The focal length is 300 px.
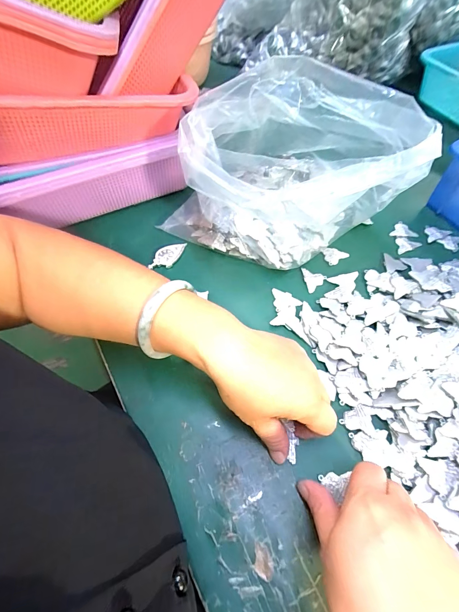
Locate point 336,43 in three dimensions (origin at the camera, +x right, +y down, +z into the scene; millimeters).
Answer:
(182, -445, 514)

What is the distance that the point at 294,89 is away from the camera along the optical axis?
0.30m

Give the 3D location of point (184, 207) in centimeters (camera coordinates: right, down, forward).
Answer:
(-6.2, -13.5, 41.9)

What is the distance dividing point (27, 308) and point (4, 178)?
17.2cm

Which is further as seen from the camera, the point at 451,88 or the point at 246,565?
the point at 451,88

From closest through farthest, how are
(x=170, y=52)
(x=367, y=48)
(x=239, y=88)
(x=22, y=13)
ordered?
(x=22, y=13) < (x=239, y=88) < (x=170, y=52) < (x=367, y=48)

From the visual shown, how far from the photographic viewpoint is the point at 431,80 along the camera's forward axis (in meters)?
0.56

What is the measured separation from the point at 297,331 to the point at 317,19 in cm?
59.9

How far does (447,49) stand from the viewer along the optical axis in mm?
547

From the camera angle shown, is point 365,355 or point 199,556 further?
point 365,355

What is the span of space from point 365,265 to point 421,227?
0.11 m

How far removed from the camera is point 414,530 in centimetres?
17.2

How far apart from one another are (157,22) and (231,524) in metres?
0.45

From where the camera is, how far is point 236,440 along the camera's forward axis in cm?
26.8

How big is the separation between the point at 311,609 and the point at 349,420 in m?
0.13

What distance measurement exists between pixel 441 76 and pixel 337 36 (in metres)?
0.20

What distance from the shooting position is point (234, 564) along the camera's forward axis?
22.2 cm

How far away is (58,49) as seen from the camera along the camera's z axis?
0.804ft

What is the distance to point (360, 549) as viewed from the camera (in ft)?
0.56

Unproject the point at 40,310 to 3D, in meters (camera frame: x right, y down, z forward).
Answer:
(-0.153, 0.004, 0.246)

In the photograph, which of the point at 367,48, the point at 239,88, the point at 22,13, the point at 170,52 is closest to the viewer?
the point at 22,13

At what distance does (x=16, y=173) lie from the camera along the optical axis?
12.58 inches

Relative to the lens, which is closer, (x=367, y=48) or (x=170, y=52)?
(x=170, y=52)
